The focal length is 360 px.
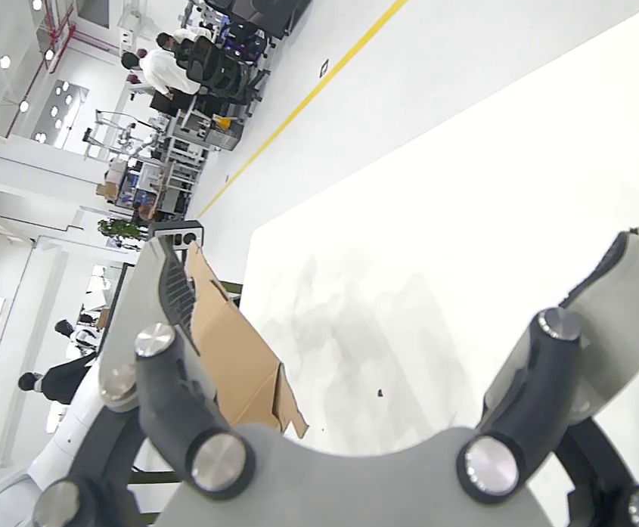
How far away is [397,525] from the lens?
5.5 centimetres

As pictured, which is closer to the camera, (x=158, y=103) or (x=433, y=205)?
(x=433, y=205)

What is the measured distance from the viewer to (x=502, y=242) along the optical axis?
0.925 feet

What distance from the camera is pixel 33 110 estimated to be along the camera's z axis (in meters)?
5.675

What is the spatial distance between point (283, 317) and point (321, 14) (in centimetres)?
272.7

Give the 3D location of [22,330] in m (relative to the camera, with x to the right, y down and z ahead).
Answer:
(-4.121, 0.925, 5.510)

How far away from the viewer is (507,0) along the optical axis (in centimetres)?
105.1

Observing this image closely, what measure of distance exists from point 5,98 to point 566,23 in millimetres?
7465

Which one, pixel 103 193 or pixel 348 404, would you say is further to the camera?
pixel 103 193

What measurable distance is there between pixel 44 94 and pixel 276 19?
16.293 feet

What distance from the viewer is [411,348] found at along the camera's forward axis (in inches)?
14.32

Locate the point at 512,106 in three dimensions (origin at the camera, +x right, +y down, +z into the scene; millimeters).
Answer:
(171, -140, 287)

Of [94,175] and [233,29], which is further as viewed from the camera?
[94,175]

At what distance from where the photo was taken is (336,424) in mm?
459

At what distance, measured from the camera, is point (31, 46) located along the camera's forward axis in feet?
18.314

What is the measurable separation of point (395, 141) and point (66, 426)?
133.3 centimetres

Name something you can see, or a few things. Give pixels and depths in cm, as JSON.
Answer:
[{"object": "carton", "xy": [231, 351], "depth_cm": 34.2}]

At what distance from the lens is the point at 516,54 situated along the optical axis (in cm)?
98.7
